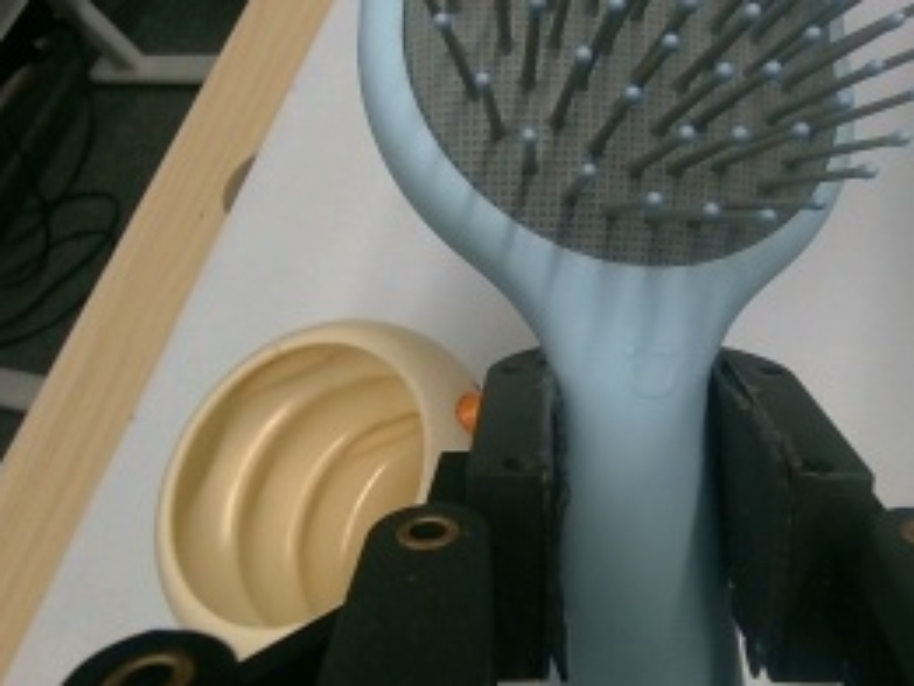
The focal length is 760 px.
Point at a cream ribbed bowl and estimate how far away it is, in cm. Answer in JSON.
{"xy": [292, 470], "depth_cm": 25.7}
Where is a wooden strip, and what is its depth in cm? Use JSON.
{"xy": [89, 379], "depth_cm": 41.3}
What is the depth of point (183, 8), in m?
1.785
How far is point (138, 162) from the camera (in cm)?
161.1
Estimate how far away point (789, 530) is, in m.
0.073
